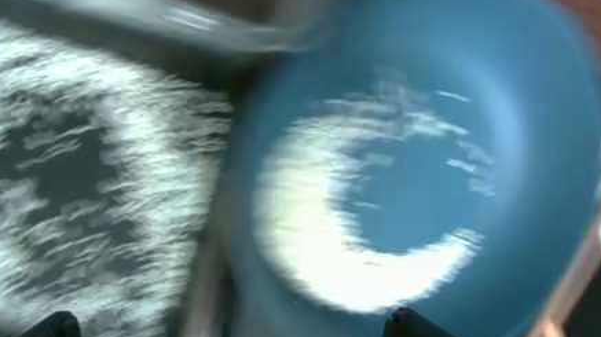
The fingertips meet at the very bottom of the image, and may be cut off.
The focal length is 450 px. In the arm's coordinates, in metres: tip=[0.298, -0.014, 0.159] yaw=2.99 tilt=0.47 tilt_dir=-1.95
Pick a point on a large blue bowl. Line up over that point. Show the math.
Large blue bowl: at (443, 22)
Where the gripper would land: (200, 234)
Error right in the picture ≈ 0.119 m
Error up in the picture ≈ 0.113 m
Picture right, in the arm's axes = (cos(yaw), sin(yaw)) = (cos(2.99), sin(2.99)) = (-0.989, 0.151)
Picture up, in the arm's axes = (-sin(yaw), cos(yaw)) = (-0.151, -0.989)
Move = error right × picture right + error up × picture up = 0.119 × (-0.989, 0.151) + 0.113 × (-0.151, -0.989) = (-0.135, -0.094) m
Target = tip + move = (0.298, -0.014) + (-0.135, -0.094) = (0.163, -0.108) m
Distance to move = √((-0.135)² + (-0.094)²) = 0.165 m
Lined up before the move (within 0.02 m)? 0.165 ≥ 0.02, so no
